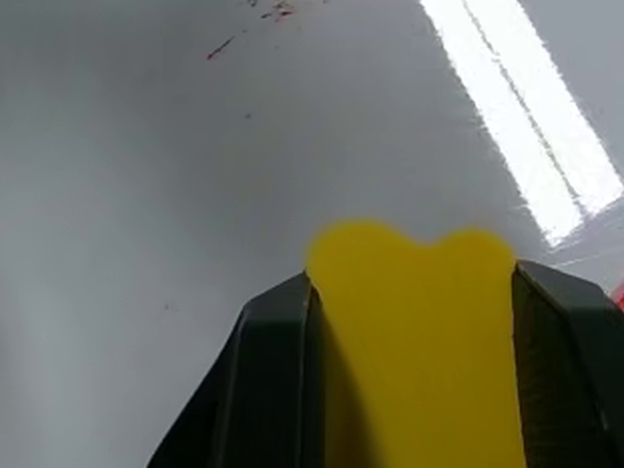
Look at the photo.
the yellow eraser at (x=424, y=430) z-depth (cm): 9.2
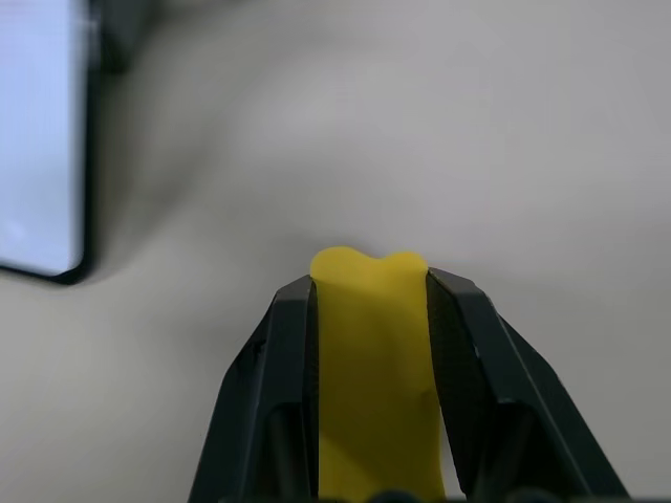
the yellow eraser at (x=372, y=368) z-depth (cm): 9.2
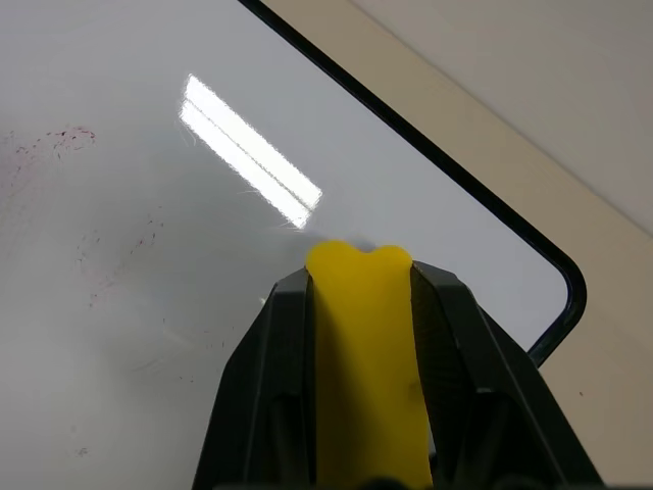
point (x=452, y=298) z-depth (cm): 7.6
